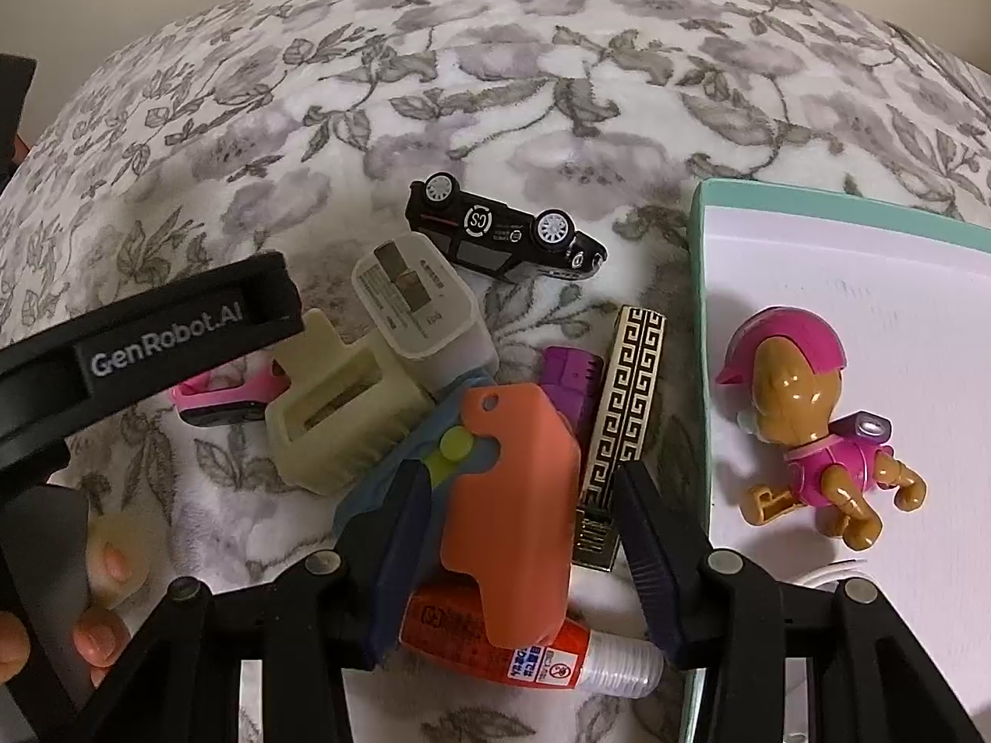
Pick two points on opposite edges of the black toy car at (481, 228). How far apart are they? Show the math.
True size ≈ 7.2 cm
Edge pixels: (406, 204), (599, 267)
Size in the image = sqrt((599 - 406)^2 + (267 - 204)^2) = 203 px
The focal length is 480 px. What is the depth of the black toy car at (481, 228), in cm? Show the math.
Distance from the camera = focal length * true size / size in the image = 480 * 7.2 / 203 = 17.0 cm
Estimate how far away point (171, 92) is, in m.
0.302
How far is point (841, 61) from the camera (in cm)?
22.3
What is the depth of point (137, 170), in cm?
25.6
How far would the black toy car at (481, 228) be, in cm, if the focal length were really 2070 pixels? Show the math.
Distance from the camera = focal length * true size / size in the image = 2070 * 7.2 / 203 = 73.4 cm
